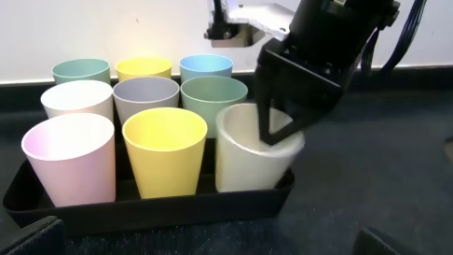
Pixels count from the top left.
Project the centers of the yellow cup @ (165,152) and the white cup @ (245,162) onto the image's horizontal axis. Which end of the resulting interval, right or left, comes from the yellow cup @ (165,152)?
left
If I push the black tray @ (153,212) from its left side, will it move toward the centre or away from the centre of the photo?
toward the centre
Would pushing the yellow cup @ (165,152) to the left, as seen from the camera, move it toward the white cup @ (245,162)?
no
